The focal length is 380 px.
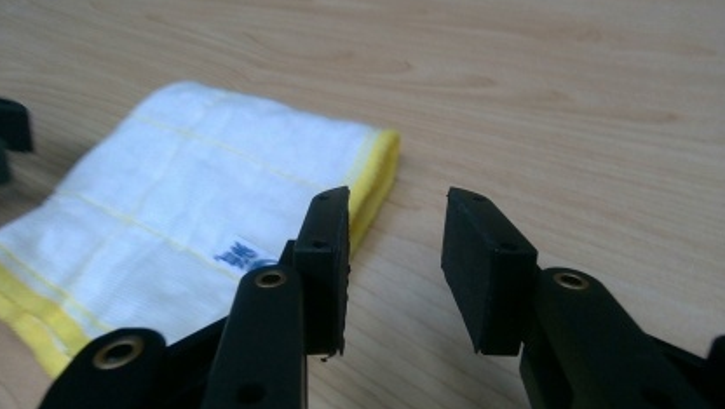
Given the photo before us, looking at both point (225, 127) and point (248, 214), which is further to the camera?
point (225, 127)

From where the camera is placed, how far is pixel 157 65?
0.277 m

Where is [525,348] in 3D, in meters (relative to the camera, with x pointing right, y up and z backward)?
(0.031, -0.028, -0.073)

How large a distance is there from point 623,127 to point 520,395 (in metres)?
0.134

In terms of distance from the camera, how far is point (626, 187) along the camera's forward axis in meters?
0.157

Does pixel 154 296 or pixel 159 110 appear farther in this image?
pixel 159 110

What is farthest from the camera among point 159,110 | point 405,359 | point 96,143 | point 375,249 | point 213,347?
point 96,143

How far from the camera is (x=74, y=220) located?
0.161m

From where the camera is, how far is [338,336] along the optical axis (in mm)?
79

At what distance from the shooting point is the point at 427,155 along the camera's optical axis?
0.184m

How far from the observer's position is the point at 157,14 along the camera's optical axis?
0.331m

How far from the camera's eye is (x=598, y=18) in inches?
9.07

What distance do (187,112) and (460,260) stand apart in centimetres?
15.5

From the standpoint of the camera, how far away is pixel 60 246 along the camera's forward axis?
0.152 m

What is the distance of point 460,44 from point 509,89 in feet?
0.172

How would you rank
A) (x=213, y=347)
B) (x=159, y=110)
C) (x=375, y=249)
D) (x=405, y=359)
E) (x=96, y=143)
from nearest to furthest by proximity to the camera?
(x=213, y=347)
(x=405, y=359)
(x=375, y=249)
(x=159, y=110)
(x=96, y=143)

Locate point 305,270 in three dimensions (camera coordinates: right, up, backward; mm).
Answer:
(-11, -13, -73)

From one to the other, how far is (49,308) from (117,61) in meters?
0.226

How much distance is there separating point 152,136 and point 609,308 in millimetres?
190

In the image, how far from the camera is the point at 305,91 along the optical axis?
0.754ft

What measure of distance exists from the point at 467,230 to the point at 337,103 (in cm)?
15.4

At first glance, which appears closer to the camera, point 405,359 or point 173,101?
point 405,359

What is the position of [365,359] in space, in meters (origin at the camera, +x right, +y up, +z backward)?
(0.001, -0.054, -0.132)
